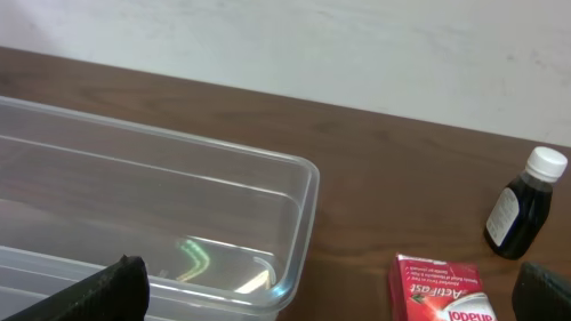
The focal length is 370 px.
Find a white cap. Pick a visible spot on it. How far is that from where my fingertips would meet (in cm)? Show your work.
Where the fingertips would meet: at (329, 289), depth ≈ 9.5 cm
White cap: at (547, 161), depth ≈ 32.7 cm
Forward = object depth − fingertip depth = 32.7 − 9.5 = 23.2 cm
Right of the fingertips ≈ 19.3 cm
Down from the fingertips ≈ -2.8 cm
Straight-line distance = √(forward² + right² + down²) = √(23.2² + 19.3² + (-2.8)²) = 30.3 cm
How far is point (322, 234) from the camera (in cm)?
35.2
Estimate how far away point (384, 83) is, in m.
0.593
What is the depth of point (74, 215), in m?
0.317
